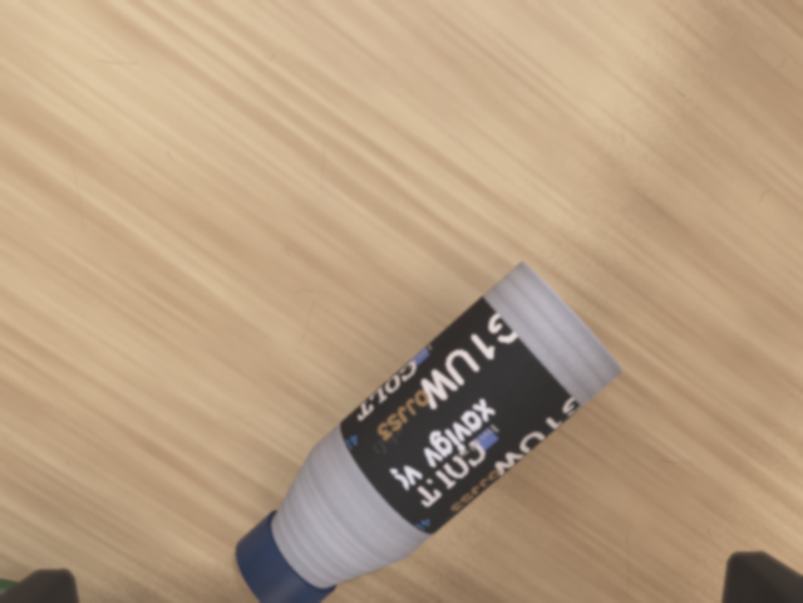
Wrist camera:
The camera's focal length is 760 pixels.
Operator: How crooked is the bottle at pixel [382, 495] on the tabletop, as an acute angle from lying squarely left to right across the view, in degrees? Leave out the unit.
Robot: 42
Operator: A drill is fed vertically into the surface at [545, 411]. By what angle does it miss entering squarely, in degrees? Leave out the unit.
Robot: 24
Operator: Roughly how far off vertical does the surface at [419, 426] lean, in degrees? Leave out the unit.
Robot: 58
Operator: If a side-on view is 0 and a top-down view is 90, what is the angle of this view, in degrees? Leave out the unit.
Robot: 78
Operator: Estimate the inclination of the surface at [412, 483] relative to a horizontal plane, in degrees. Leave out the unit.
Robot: 4
